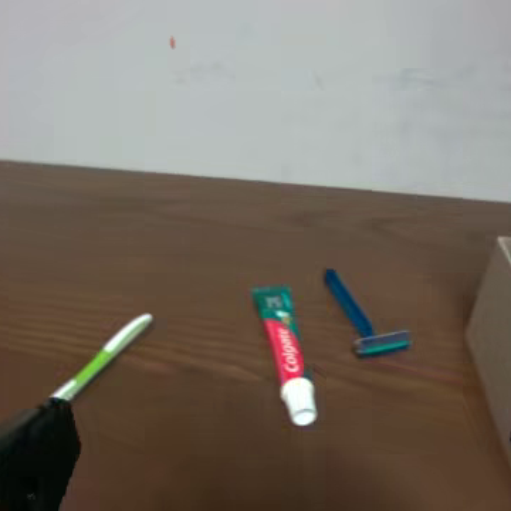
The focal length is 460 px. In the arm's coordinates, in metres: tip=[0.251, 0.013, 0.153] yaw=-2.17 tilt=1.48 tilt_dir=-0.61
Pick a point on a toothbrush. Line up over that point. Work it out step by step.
Toothbrush: pixel (104, 358)
Spot straight below the gripper: below the picture
Error right in the picture ~ -0.117 m
Error up in the picture ~ 0.175 m
Picture right, in the arm's axes = (cos(yaw), sin(yaw)) = (cos(-2.17), sin(-2.17)) = (-0.564, -0.826)
Picture up, in the arm's axes = (-sin(yaw), cos(yaw)) = (0.826, -0.564)
Move = error right * picture right + error up * picture up = -0.117 * (-0.564, -0.826) + 0.175 * (0.826, -0.564) = (0.211, -0.002) m
Goal = tip + move = (0.251, 0.013) + (0.211, -0.002) = (0.462, 0.011) m
Distance to move = sqrt(0.211**2 + (-0.002)**2) = 0.211 m
Lined up before the move (within 0.02 m)? 0.211 >= 0.02, so no
